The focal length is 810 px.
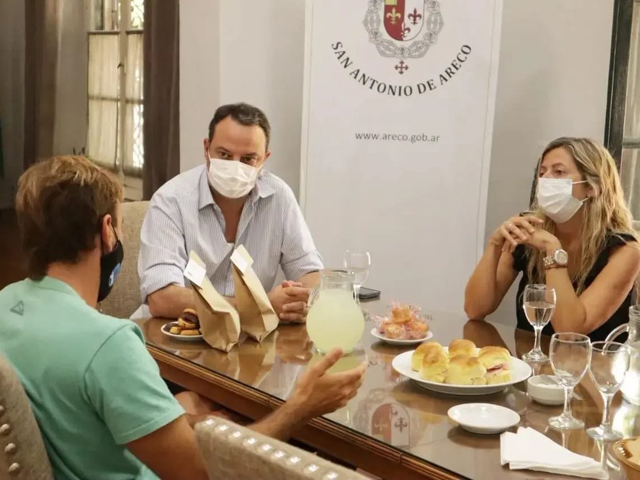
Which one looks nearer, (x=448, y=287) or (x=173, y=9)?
(x=448, y=287)

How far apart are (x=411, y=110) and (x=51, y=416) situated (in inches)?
87.1

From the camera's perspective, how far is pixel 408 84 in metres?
3.18

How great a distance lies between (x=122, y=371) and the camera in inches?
49.6

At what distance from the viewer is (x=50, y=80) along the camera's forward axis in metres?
6.39

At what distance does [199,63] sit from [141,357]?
264 cm

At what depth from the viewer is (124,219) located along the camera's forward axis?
2623 mm

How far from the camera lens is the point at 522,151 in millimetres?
3509

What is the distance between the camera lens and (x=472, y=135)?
316 centimetres

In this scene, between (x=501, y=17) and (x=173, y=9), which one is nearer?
(x=501, y=17)

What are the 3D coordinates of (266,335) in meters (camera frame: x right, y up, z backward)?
(-0.13, -0.23, -1.95)

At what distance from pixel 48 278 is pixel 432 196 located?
6.79 feet

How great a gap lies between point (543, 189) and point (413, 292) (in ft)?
3.75

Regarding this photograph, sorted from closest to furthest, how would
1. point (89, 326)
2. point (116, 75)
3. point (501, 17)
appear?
1. point (89, 326)
2. point (501, 17)
3. point (116, 75)

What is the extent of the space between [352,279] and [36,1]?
5469 millimetres

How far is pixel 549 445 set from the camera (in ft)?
4.28

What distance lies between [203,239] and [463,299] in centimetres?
128

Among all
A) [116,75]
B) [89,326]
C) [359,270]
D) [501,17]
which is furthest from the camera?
[116,75]

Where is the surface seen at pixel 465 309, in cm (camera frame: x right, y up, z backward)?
(40, -19, -223)

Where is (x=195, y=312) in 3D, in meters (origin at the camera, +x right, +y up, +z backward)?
(-0.31, -0.18, -2.00)

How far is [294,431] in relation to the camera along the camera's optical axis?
56.6 inches

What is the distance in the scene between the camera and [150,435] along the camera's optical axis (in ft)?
4.20

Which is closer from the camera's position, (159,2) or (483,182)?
(483,182)
